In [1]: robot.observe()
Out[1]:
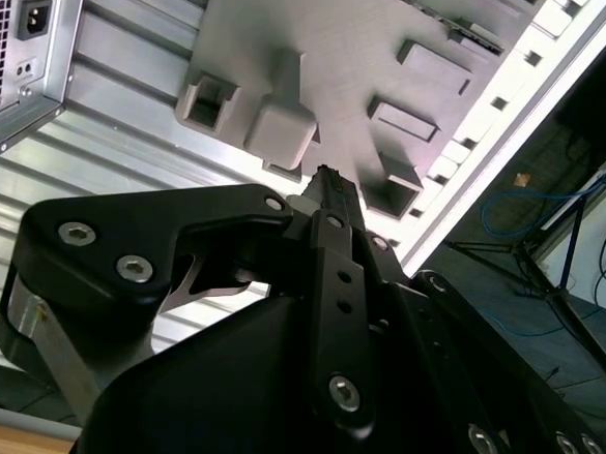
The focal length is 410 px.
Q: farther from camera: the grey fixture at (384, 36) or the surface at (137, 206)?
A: The grey fixture at (384, 36).
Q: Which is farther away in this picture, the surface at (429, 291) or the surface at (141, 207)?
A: The surface at (429, 291).
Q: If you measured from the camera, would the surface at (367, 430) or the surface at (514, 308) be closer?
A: The surface at (367, 430).
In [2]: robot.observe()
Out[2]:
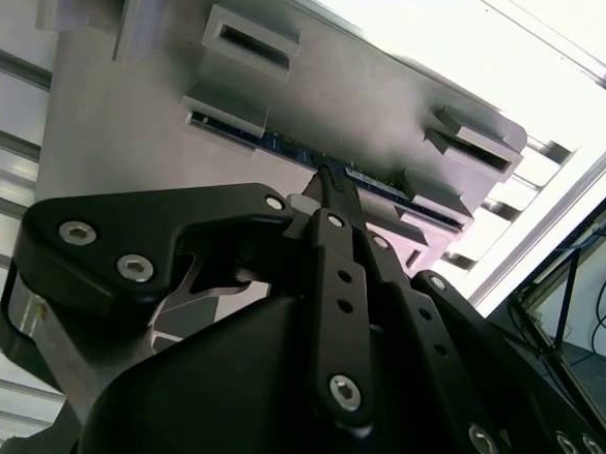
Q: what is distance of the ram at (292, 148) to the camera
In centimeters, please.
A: 18.5 centimetres.
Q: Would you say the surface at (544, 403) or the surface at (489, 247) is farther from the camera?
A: The surface at (489, 247).
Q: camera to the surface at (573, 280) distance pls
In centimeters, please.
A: 109.9 centimetres.
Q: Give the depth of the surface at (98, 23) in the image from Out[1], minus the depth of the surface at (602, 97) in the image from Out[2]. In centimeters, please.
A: 9.8 centimetres.
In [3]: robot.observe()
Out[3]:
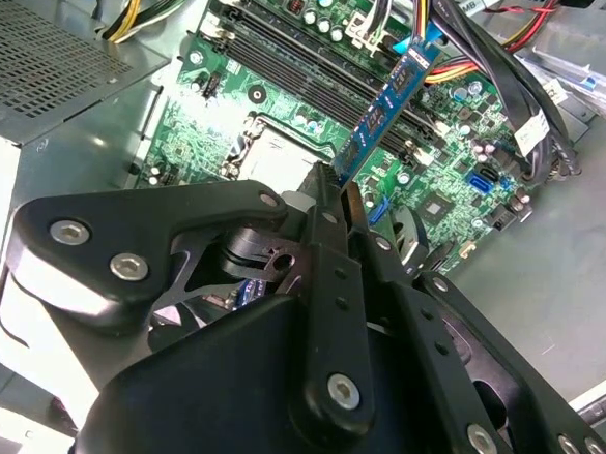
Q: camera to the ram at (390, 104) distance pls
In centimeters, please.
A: 15.1 centimetres.
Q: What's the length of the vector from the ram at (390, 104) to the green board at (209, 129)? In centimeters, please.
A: 15.9 centimetres.
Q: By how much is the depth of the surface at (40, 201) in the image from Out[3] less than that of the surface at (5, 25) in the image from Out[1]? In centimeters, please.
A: 15.8 centimetres.
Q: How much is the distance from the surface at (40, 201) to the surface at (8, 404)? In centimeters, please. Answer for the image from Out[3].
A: 18.2 centimetres.
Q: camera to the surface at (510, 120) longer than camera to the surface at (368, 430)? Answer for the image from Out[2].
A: Yes.
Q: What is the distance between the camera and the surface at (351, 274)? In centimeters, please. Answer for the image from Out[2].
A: 10.0 centimetres.
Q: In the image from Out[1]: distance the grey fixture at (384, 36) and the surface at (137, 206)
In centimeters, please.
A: 26.7 centimetres.
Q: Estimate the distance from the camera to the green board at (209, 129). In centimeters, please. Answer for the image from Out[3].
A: 27.7 centimetres.
